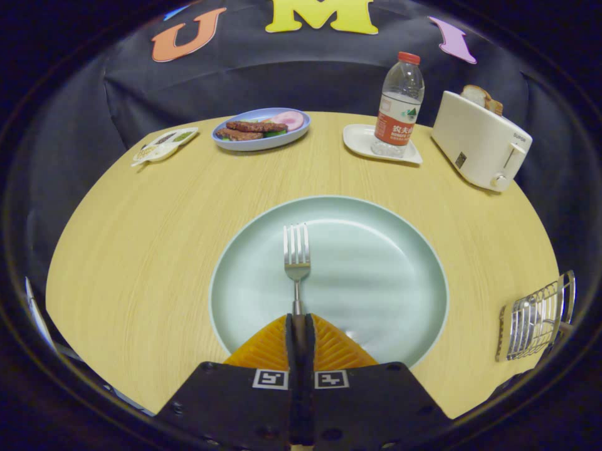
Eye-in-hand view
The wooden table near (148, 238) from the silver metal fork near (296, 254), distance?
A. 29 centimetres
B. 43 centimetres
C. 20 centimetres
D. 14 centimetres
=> C.
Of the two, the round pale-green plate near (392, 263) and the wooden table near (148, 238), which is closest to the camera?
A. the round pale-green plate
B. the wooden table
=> A.
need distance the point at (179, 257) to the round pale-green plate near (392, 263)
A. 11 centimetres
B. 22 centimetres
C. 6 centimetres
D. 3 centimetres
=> B.
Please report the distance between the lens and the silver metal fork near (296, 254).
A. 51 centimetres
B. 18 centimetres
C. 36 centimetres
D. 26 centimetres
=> B.
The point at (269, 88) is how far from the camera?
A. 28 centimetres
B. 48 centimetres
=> B.
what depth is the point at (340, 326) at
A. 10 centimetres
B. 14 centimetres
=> B.
